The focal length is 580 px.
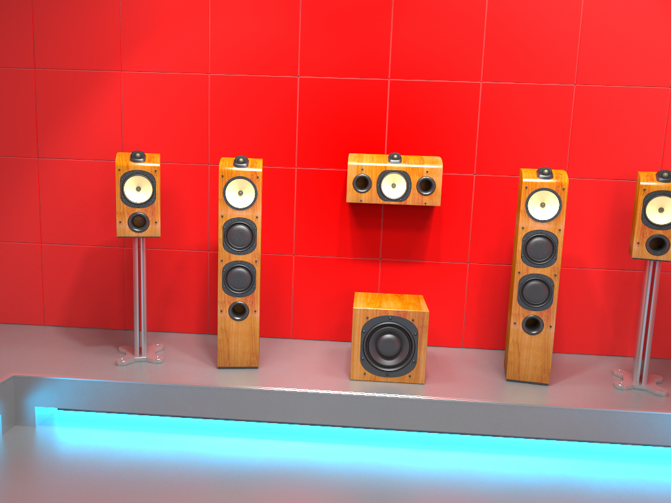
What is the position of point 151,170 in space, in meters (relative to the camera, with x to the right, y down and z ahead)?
(-0.89, -0.39, 2.80)

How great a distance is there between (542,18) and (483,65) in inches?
15.1

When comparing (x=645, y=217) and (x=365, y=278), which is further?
(x=365, y=278)

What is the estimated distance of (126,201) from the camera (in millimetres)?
2786

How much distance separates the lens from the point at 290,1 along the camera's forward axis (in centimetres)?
315

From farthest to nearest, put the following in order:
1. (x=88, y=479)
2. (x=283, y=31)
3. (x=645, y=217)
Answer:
1. (x=283, y=31)
2. (x=645, y=217)
3. (x=88, y=479)

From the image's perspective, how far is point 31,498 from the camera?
85.3 inches

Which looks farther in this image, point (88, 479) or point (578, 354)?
point (578, 354)

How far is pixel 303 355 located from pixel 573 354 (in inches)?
61.1

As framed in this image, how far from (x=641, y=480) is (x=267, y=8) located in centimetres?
292

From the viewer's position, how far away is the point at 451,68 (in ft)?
10.3

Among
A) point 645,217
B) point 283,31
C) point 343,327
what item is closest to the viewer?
point 645,217

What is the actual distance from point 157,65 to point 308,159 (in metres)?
0.99

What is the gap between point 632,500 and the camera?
2.30 metres

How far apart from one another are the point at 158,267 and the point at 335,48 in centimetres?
161

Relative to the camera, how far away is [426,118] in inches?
126

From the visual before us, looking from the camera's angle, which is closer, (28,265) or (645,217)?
(645,217)

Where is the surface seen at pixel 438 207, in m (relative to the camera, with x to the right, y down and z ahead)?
(0.58, -0.25, 3.27)

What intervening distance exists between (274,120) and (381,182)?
2.36ft

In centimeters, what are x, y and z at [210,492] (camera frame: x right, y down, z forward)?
(-49, 93, 225)

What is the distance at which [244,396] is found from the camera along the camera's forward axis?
266 centimetres

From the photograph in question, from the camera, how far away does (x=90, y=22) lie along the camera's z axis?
10.6ft

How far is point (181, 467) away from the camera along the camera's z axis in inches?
95.4
